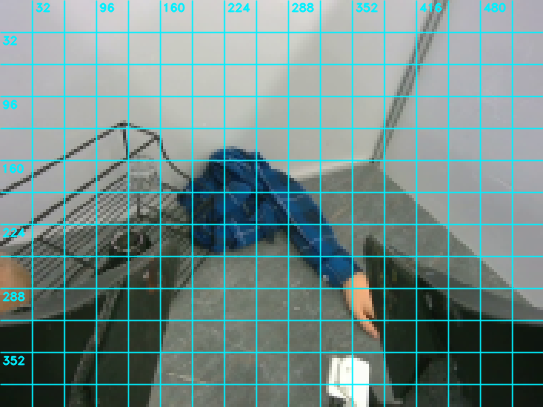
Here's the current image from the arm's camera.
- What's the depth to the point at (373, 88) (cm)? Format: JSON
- {"value_cm": 91.1}
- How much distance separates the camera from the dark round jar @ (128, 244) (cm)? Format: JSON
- {"value_cm": 55.1}
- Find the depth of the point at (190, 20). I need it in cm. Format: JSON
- {"value_cm": 58.5}
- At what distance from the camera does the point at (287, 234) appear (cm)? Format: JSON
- {"value_cm": 77.6}
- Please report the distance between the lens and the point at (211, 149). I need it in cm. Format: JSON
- {"value_cm": 78.6}
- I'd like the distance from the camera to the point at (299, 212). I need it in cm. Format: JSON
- {"value_cm": 76.4}
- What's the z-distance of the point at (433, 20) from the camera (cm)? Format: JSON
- {"value_cm": 82.3}
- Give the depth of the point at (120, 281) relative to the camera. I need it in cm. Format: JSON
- {"value_cm": 9.6}
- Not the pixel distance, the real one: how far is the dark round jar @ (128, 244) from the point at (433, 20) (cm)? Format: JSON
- {"value_cm": 87.2}
